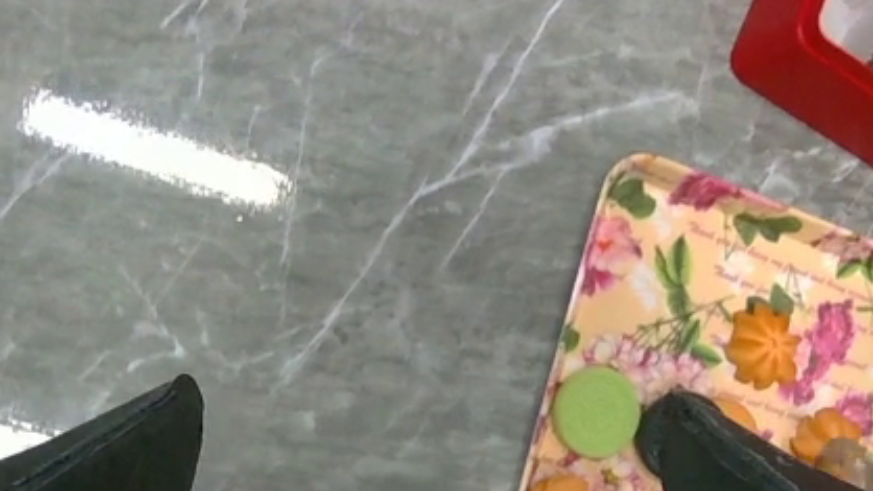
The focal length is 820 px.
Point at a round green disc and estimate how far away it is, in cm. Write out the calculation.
Position in the image: (596, 404)
Endpoints: (564, 443), (628, 380)
Span in the image = √((628 − 564)² + (443 − 380)²) = 90 px
Real span ≈ 4.4 cm
Distance = focal length × real span ÷ span in the image = 820 × 4.4 ÷ 90 = 40.1 cm
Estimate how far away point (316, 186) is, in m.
0.368
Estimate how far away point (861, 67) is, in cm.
37.7
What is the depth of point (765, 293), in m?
0.429
